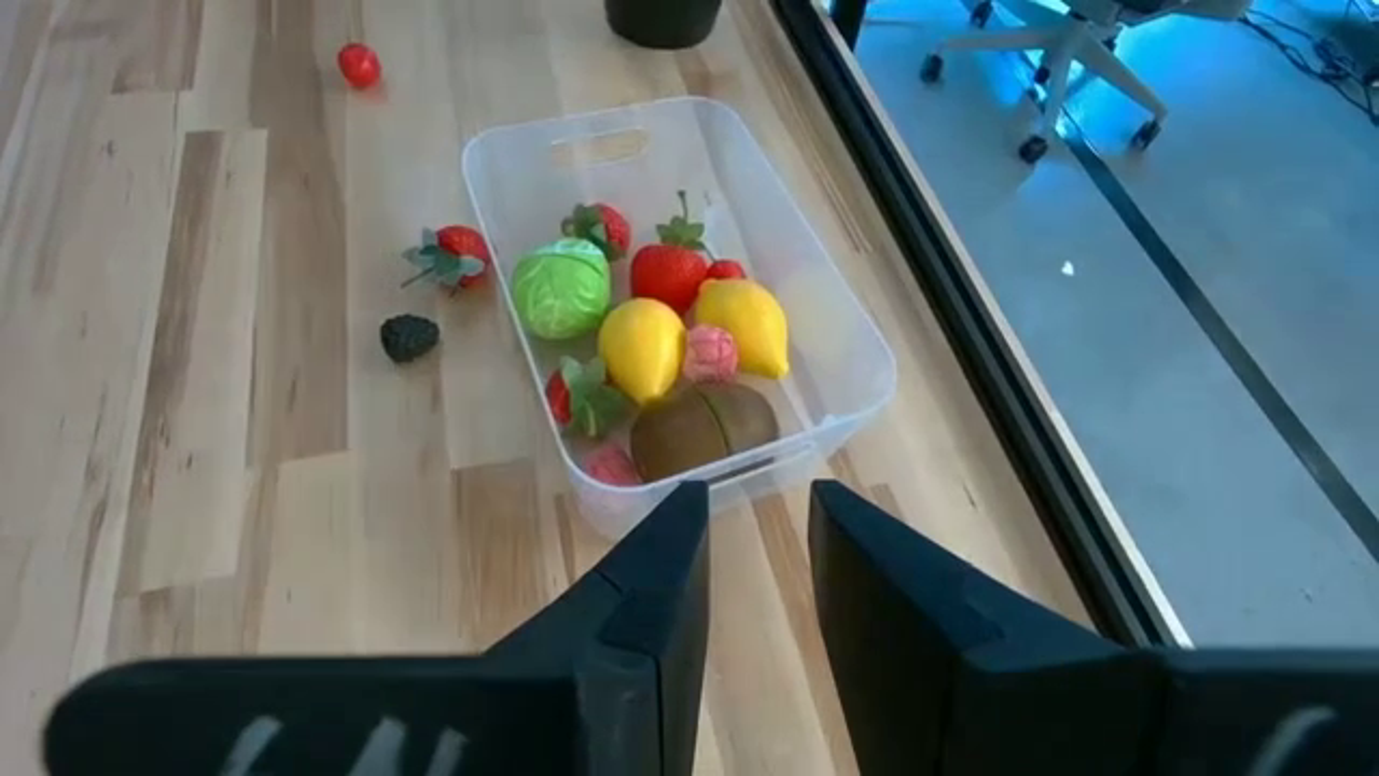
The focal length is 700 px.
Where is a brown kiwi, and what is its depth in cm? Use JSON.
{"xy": [705, 427], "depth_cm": 30.1}
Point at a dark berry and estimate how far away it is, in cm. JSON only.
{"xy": [408, 337], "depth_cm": 33.6}
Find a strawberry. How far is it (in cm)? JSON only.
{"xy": [447, 259], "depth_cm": 35.2}
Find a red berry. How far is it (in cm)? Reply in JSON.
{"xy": [358, 67], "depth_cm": 42.8}
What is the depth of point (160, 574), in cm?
28.3
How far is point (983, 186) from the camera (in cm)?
176.1
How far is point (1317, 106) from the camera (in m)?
2.127
